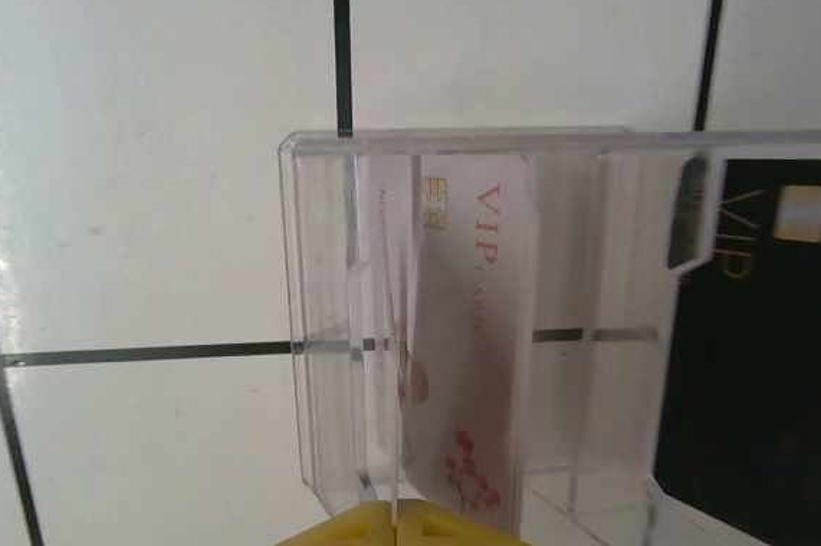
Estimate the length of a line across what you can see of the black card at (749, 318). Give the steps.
Physical size ≈ 8.7 cm
Edges: (749, 160), (749, 533)
Size in pixels = 533 - 160 = 373 px
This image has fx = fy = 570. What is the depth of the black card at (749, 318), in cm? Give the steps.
Distance from the camera = focal length × physical size / size in pixels = 570 × 8.7 / 373 = 13.3 cm
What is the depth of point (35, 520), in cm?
17.3
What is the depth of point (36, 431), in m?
0.17
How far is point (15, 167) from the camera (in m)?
0.14
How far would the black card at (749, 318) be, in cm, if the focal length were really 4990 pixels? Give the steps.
Distance from the camera = focal length × physical size / size in pixels = 4990 × 8.7 / 373 = 116.4 cm
